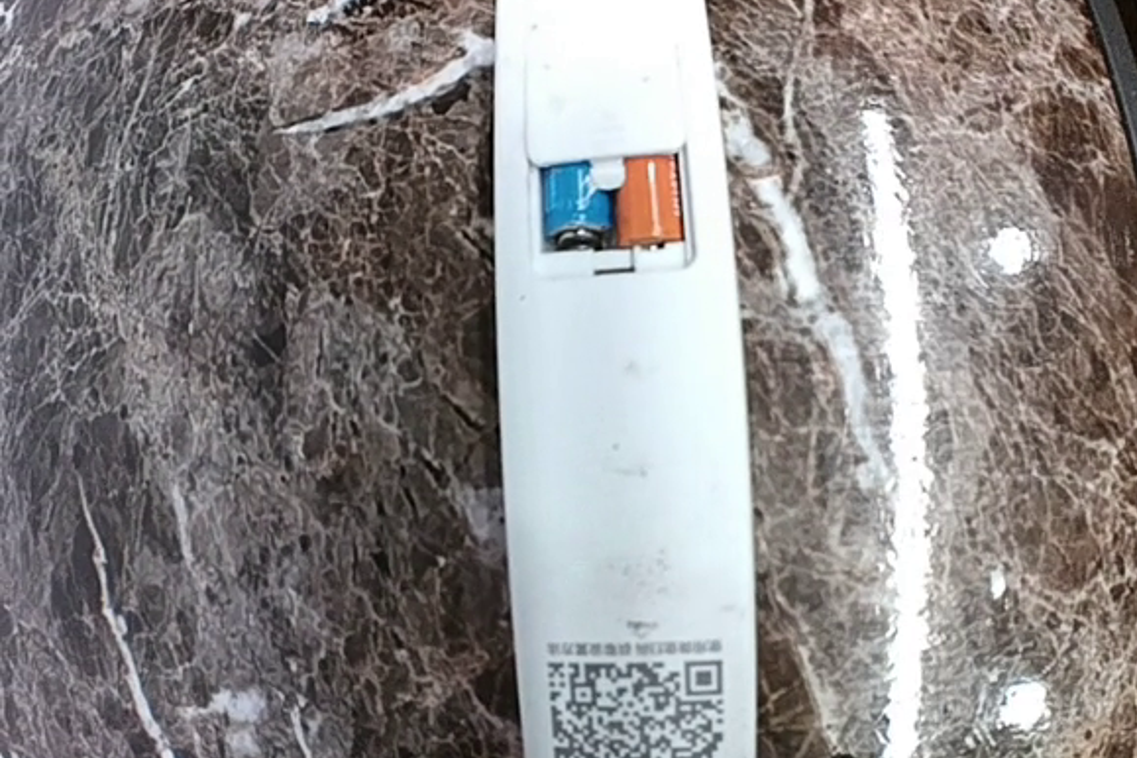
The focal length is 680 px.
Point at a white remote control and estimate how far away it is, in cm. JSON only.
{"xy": [621, 368], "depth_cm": 9.3}
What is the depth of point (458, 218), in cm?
11.8
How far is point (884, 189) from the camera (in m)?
0.110
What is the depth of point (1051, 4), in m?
0.105
